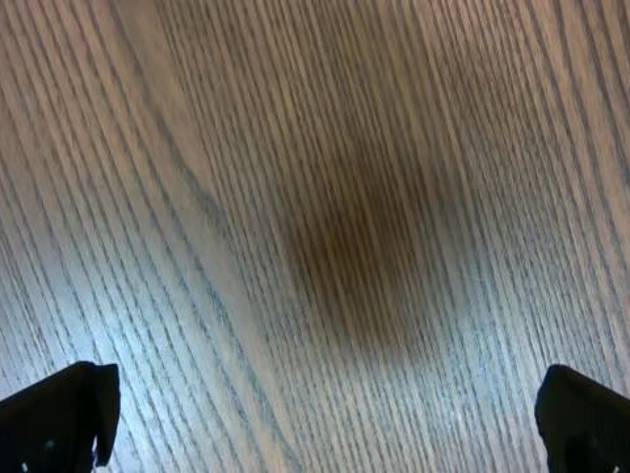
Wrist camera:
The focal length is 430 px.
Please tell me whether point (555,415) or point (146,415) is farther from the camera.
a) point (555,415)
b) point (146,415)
b)
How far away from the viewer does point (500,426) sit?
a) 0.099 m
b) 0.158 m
b)
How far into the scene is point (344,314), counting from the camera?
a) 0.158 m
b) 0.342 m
a)
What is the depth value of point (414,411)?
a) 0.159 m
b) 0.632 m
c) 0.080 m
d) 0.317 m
a)
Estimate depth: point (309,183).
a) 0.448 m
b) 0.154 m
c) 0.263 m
b)
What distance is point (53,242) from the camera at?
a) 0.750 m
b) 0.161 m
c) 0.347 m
b)
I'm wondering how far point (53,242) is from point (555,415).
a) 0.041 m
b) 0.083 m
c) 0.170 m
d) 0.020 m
c)
